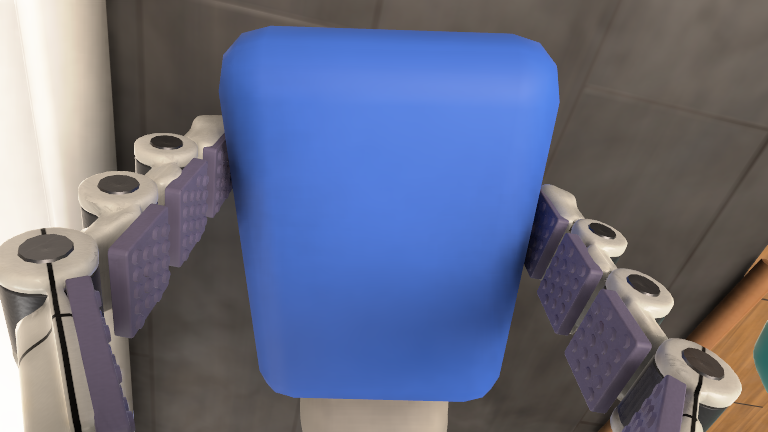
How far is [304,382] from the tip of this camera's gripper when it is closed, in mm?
70

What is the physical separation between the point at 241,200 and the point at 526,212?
7.9 centimetres

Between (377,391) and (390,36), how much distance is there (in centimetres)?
11.6

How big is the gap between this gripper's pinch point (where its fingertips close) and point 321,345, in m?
0.05

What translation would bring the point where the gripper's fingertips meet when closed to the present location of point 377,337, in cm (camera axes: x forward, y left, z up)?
(0.3, 0.3, -4.5)

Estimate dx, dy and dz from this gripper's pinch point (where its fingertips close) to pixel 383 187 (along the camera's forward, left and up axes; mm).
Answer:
(-24, 1, 1)

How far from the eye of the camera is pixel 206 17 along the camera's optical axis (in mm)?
186

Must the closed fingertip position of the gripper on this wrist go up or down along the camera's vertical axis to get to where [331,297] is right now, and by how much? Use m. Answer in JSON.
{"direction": "down", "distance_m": 0.031}

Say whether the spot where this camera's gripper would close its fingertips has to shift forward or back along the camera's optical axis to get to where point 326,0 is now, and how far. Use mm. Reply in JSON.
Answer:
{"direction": "forward", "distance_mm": 33}

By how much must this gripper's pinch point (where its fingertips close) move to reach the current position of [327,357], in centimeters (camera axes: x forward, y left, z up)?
(0.8, 1.9, -5.3)

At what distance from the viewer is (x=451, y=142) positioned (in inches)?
4.68

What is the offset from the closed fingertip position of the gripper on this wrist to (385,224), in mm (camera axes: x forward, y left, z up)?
(-18, 0, -8)

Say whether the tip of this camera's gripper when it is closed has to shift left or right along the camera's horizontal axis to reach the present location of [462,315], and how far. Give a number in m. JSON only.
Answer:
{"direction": "right", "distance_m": 0.024}

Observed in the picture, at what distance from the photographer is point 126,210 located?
95 millimetres

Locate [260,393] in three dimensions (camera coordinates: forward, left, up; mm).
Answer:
(297, 77, -110)

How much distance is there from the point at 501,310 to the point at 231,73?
0.10m

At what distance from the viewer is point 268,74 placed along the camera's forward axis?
0.11 meters

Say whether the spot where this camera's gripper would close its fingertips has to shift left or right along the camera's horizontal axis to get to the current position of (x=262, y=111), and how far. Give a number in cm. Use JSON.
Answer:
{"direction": "left", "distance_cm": 3.0}

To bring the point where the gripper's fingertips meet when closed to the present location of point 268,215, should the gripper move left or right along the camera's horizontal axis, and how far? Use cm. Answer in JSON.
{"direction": "left", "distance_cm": 3.2}

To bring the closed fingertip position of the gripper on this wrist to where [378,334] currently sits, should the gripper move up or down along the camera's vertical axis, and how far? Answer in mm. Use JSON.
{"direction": "down", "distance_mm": 44}
